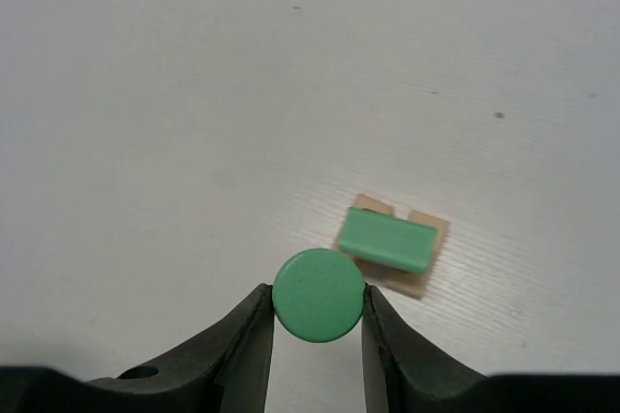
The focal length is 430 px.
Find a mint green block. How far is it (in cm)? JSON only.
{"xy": [382, 239], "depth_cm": 27.6}
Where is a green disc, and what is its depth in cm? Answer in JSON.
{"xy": [318, 286], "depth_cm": 13.7}
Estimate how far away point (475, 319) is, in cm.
31.5
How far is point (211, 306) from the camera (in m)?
0.345
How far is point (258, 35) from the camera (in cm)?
39.1
